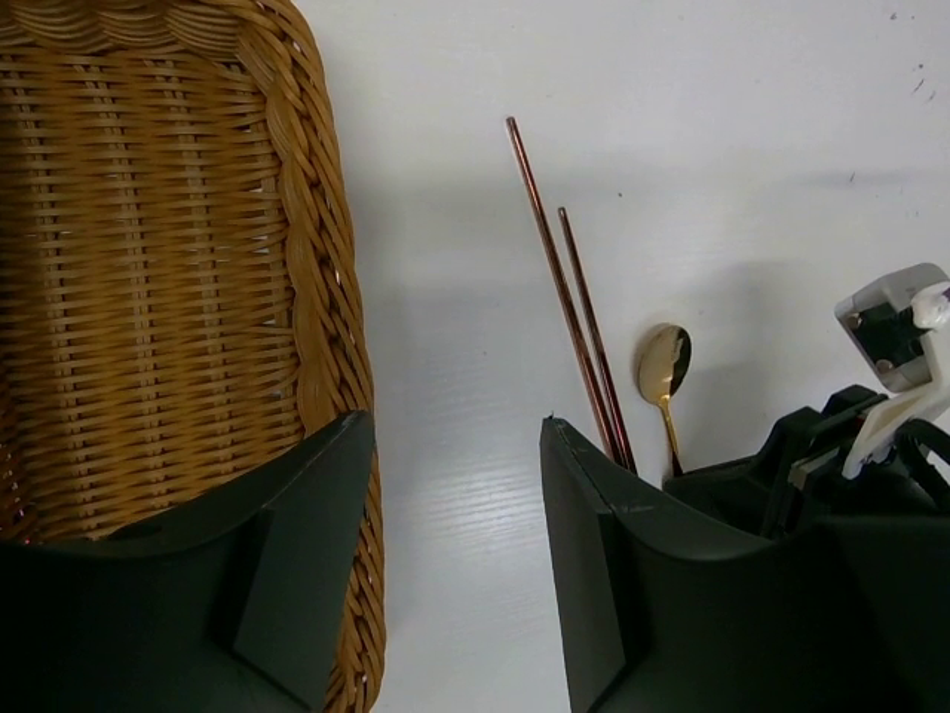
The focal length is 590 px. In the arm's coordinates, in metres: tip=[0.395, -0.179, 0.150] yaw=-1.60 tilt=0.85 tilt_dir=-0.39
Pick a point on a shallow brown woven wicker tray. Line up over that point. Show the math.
Shallow brown woven wicker tray: at (183, 312)
Where the gripper would land: (359, 371)
Error right in the image: about -0.073 m
Error up in the image: about 0.028 m
Image right, in the arm's axes = (cos(yaw), sin(yaw)) = (cos(-1.60), sin(-1.60)) = (-0.029, -1.000)
Image up, in the arm's axes = (-sin(yaw), cos(yaw)) = (1.000, -0.029)
Move = error right * image right + error up * image up = -0.073 * (-0.029, -1.000) + 0.028 * (1.000, -0.029) = (0.030, 0.072) m
New position = tip + move = (0.395, -0.179) + (0.030, 0.072) = (0.425, -0.107) m
Distance to move = sqrt(0.030^2 + 0.072^2) = 0.078 m
Lined up to begin with (within 0.02 m)? 0.078 >= 0.02, so no
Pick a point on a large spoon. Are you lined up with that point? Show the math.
Large spoon: at (664, 355)
Where the gripper would land: (359, 371)
Error right in the image: about 0.165 m
Error up in the image: about 0.004 m
Image right, in the arm's axes = (cos(yaw), sin(yaw)) = (cos(-1.60), sin(-1.60)) = (-0.029, -1.000)
Image up, in the arm's axes = (-sin(yaw), cos(yaw)) = (1.000, -0.029)
Move = error right * image right + error up * image up = 0.165 * (-0.029, -1.000) + 0.004 * (1.000, -0.029) = (-0.001, -0.165) m
New position = tip + move = (0.395, -0.179) + (-0.001, -0.165) = (0.394, -0.344) m
Distance to move = sqrt((-0.001)^2 + (-0.165)^2) = 0.165 m
Lined up (within 0.02 m)? 0.165 >= 0.02, so no
